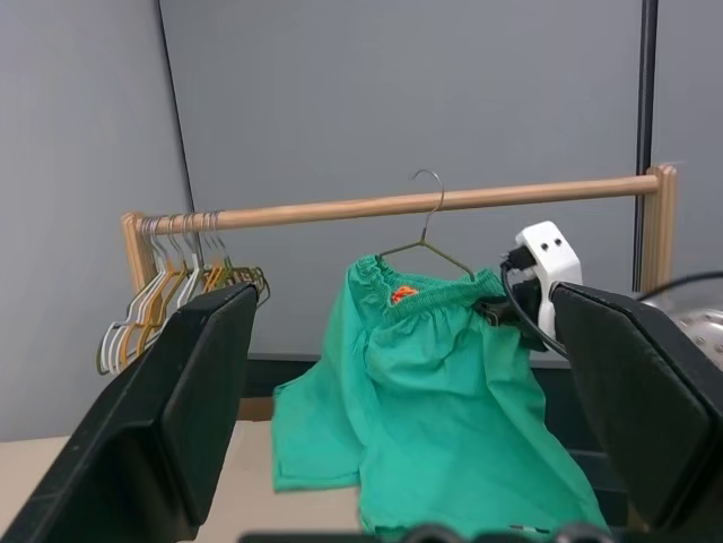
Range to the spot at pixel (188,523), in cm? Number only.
7.2
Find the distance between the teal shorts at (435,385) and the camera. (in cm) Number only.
51.6
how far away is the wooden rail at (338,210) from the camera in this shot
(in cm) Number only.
67.1
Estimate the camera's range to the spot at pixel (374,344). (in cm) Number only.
55.3
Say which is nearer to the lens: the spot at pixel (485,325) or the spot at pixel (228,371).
spot at pixel (228,371)
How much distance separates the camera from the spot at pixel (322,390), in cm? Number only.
60.6
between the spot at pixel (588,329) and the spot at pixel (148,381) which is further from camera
spot at pixel (588,329)
